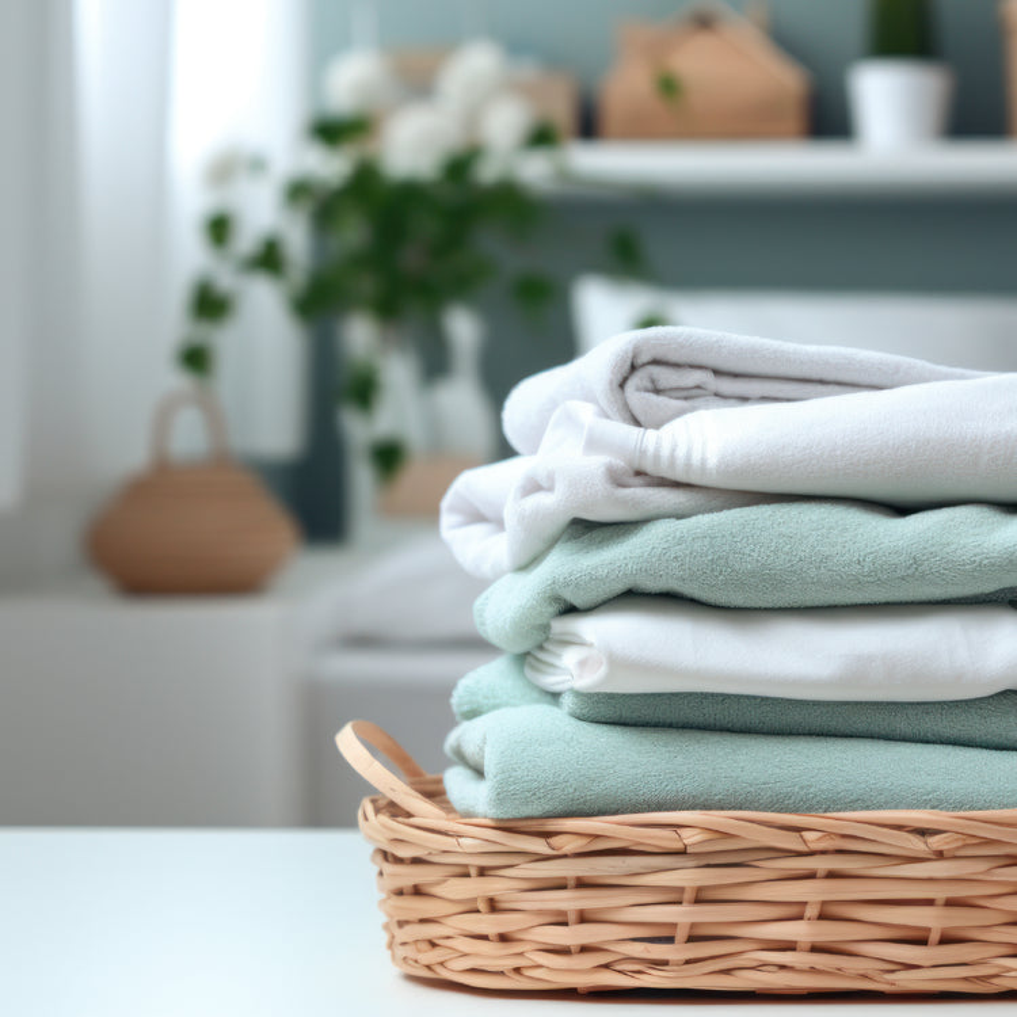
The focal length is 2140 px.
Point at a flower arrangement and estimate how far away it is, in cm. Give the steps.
Location: (385, 210)
Edges: (198, 377), (520, 96)
Span in pixels = sqrt((520 - 198)^2 + (377 - 96)^2) = 427 px
True span ≈ 50.4 cm
Depth = focal length * true span / span in pixels = 2140 * 50.4 / 427 = 252.6 cm
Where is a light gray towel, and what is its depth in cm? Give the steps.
Location: (701, 379)
Edges: (510, 395), (978, 374)
Span in pixels = sqrt((978 - 510)^2 + (395 - 374)^2) = 468 px
True span ≈ 27.1 cm
Depth = focal length * true span / span in pixels = 2140 * 27.1 / 468 = 123.9 cm
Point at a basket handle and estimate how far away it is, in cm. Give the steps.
Location: (380, 770)
Edges: (343, 727), (445, 818)
Span in pixels = sqrt((445 - 343)^2 + (818 - 727)^2) = 137 px
True span ≈ 8.0 cm
Depth = focal length * true span / span in pixels = 2140 * 8.0 / 137 = 125.0 cm
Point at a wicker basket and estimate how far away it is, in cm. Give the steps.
Location: (191, 520)
Edges: (88, 547), (273, 498)
Span in pixels = sqrt((273 - 88)^2 + (547 - 498)^2) = 191 px
True span ≈ 18.3 cm
Depth = focal length * true span / span in pixels = 2140 * 18.3 / 191 = 205.0 cm
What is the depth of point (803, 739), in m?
1.218
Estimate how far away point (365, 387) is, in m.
2.507
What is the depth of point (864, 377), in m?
1.245
